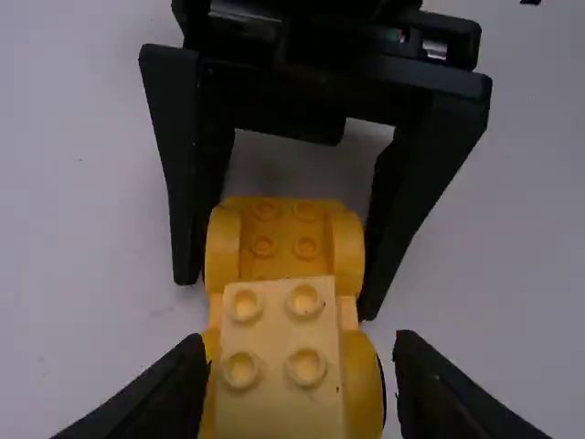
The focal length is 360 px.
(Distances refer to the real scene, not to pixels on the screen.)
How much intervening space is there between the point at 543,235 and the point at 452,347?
8.1cm

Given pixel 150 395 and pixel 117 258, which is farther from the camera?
pixel 117 258

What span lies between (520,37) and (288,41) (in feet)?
0.824

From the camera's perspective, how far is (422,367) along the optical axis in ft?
0.245

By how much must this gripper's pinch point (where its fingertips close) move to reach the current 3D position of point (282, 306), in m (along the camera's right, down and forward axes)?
(-0.005, -0.012, 0.002)

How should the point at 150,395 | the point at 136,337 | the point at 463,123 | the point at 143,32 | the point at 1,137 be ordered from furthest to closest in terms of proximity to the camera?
the point at 143,32
the point at 1,137
the point at 136,337
the point at 463,123
the point at 150,395

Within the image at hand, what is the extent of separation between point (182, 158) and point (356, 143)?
4.14 inches

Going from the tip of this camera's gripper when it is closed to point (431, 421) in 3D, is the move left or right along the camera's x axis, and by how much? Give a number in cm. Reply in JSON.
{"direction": "right", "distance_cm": 2.6}

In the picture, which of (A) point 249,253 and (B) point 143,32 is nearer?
(A) point 249,253

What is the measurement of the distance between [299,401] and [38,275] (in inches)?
4.57

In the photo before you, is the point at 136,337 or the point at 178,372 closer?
the point at 178,372

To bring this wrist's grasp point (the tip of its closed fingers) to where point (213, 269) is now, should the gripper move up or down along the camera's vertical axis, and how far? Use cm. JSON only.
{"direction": "up", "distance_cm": 1.9}

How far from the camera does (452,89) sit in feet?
0.351

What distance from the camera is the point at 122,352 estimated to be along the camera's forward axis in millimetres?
127

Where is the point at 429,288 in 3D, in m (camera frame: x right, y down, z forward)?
(0.056, 0.028, 0.154)

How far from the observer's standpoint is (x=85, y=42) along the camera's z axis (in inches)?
8.18

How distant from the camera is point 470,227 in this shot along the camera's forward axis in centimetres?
17.3

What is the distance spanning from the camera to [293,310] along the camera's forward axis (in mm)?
93

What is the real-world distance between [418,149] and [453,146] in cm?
1.1

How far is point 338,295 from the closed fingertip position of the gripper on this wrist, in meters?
0.028

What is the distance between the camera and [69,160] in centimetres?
16.5

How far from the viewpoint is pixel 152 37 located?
0.216 m

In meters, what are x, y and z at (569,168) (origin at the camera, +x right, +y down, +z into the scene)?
(0.154, -0.031, 0.202)

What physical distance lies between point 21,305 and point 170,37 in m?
0.171

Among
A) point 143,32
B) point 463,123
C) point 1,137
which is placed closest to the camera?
point 463,123

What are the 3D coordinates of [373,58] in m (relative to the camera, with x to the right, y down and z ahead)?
(0.022, -0.049, 0.107)

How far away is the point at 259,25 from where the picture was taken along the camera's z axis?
0.109 metres
